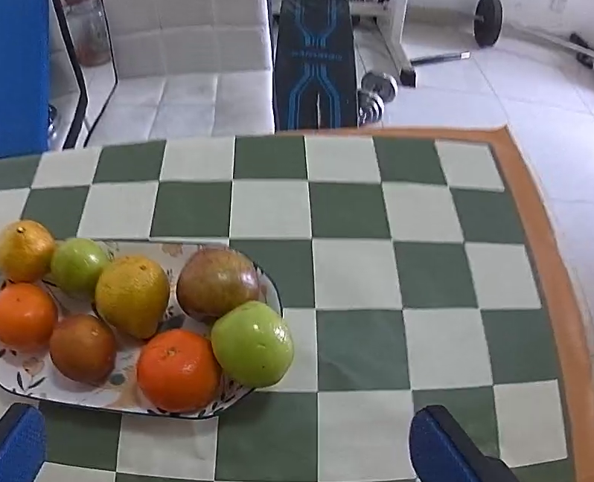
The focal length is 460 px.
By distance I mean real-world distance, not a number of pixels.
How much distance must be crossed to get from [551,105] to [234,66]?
1.589 m

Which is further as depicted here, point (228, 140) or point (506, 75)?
point (506, 75)

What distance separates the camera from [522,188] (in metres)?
0.502

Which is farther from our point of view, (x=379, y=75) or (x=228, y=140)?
(x=379, y=75)

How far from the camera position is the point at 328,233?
0.449 metres

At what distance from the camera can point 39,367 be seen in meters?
0.341

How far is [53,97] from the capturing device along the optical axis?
39.93 inches

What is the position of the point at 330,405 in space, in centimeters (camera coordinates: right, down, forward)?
(3.0, 13.0, 35.2)

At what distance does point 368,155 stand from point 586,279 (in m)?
1.235

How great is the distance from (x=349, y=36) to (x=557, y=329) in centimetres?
150.7

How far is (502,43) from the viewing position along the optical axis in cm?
216.0

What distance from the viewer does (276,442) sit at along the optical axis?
1.091 ft

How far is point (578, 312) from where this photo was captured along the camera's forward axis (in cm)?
41.0

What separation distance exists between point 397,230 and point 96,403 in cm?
32.2

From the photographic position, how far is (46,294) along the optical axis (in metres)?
0.346

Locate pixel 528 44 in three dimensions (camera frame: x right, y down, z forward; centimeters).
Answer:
(135.0, -112.3, 220.6)

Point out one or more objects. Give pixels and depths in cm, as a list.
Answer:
- flowered oval plate [13,373]: 32.7 cm
